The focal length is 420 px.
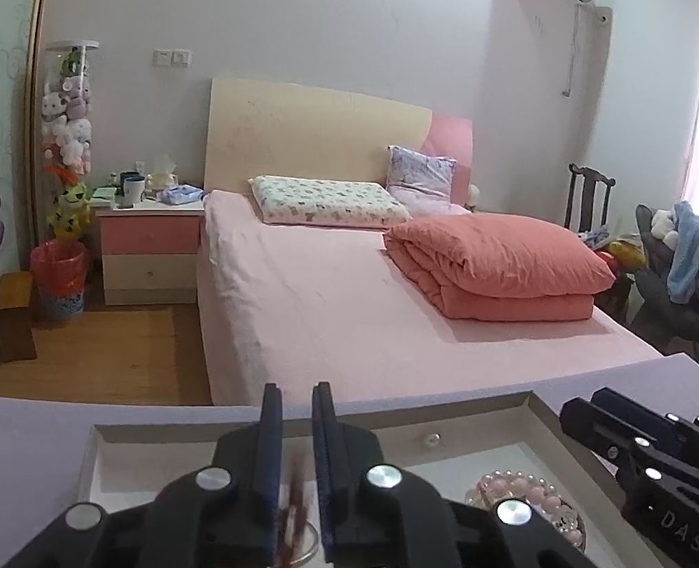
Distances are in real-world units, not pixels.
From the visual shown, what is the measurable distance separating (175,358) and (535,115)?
8.711 ft

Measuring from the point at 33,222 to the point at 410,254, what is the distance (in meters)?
1.780

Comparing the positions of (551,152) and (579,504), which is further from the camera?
(551,152)

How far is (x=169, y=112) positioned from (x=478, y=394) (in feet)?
6.434

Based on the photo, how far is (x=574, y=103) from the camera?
264.5cm

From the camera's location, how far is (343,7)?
1854mm

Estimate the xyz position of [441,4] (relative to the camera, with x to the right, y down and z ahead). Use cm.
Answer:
(58.5, -160.4, 201.4)

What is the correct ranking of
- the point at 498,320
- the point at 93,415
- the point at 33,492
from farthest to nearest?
the point at 498,320
the point at 93,415
the point at 33,492

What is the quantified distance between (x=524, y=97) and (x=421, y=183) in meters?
1.105

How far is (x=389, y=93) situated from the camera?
7.003 ft

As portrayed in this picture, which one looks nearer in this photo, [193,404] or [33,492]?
[33,492]

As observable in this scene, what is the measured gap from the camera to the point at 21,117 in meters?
1.373

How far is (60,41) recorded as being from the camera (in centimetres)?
135.1

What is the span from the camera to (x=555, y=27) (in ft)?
7.651

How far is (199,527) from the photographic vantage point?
0.192 ft

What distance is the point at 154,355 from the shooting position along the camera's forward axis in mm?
1471

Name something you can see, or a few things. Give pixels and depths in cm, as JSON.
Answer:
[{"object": "shallow white tray", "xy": [188, 437], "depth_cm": 22.5}, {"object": "nightstand", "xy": [150, 251], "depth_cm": 167.7}, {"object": "pink bed", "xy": [401, 306], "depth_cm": 123.5}]

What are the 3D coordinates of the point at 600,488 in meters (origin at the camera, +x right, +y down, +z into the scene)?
(0.190, 0.145, 0.243)
